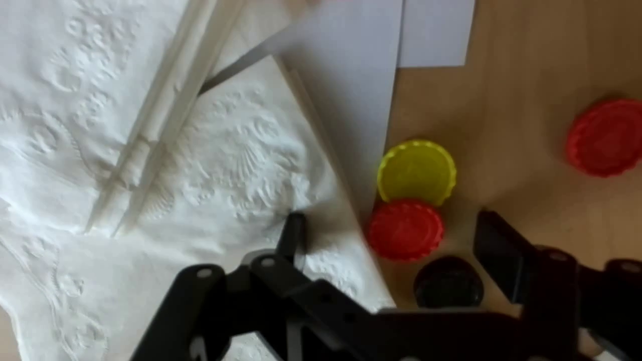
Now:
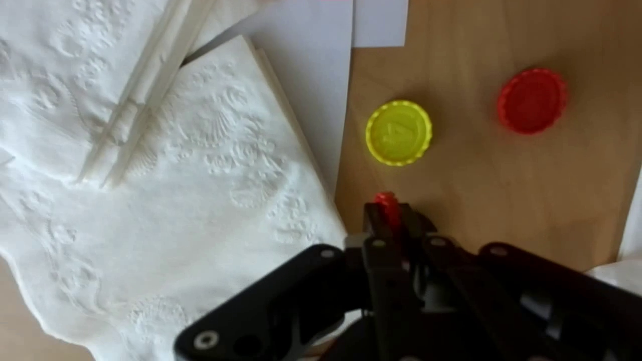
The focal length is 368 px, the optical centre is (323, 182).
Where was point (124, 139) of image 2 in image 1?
[136, 183]
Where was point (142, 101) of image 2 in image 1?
[155, 138]
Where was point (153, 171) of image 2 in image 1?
[170, 214]
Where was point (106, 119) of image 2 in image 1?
[114, 162]
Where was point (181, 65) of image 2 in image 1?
[200, 93]
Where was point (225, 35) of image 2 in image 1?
[252, 56]
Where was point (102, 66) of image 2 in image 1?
[105, 101]
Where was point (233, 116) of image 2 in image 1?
[262, 151]
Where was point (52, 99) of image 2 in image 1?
[49, 142]
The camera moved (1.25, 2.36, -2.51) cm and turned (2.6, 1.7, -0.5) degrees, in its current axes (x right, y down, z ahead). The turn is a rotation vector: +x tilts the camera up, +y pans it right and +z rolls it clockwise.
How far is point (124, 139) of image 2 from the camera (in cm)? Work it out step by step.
Same point in image 1: (136, 183)
Lens distortion: small
Without the rotation = (136, 183) rotated by (-2.6, -1.7, 0.5) degrees = (122, 198)
Shift in y = 198 - 139 = 59 px
Pixels from centre = 198 - 182 = 16 px
Depth = (focal length × move down - pixels from centre × move ahead) / shift = (368 × 2.36 - 16 × (-2.51)) / 59 = (868.48 - (-40.16)) / 59 = 908.64 / 59 = 15.4 cm
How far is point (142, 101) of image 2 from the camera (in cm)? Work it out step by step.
Same point in image 1: (155, 138)
Lens distortion: small
Without the rotation = (155, 138) rotated by (-2.6, -1.7, 0.5) degrees = (143, 153)
Shift in y = 153 - 101 = 52 px
Pixels from centre = 153 - 182 = -29 px
Depth = (focal length × move down - pixels from centre × move ahead) / shift = (368 × 2.36 - (-29) × (-2.51)) / 52 = (868.48 - 72.79) / 52 = 795.69 / 52 = 15.3 cm
